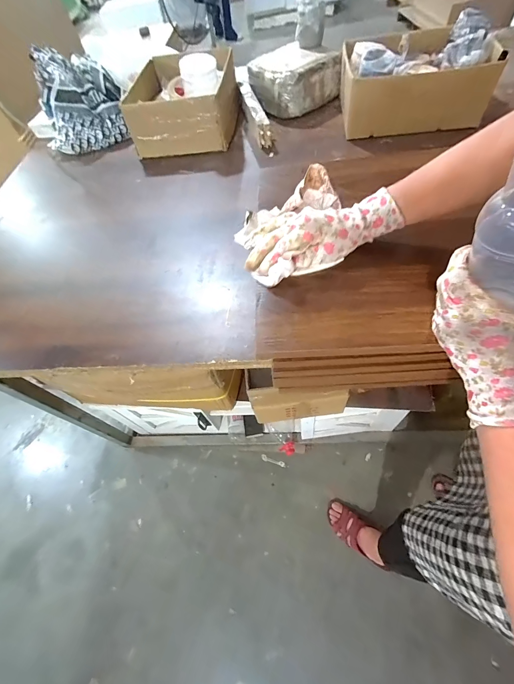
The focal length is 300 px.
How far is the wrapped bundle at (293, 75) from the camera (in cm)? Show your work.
Endpoints: (248, 79), (340, 79)
Actual span ≈ 26.2 cm
Span in pixels = 340 - 248 = 92 px
Distance = focal length · actual span / span in pixels = 300 · 26.2 / 92 = 85.4 cm
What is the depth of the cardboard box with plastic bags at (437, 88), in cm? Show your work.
Endpoints: (339, 86), (503, 70)
Actual span ≈ 39.7 cm
Span in pixels = √((503 - 339)² + (86 - 70)²) = 165 px
Distance = focal length · actual span / span in pixels = 300 · 39.7 / 165 = 72.2 cm
